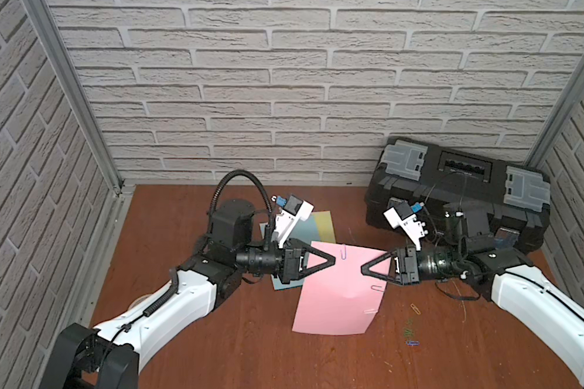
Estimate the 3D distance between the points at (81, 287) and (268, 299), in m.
0.48
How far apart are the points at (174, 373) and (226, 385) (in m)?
0.11
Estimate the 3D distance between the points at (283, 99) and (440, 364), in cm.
71.4
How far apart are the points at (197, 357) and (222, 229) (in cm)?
38.8
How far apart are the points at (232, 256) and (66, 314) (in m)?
0.60
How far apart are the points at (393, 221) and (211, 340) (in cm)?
48.2
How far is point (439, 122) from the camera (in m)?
1.11
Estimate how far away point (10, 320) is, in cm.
82.1
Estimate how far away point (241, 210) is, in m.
0.67
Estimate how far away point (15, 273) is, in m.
0.83
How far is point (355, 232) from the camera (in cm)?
113.0
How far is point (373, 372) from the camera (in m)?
0.89
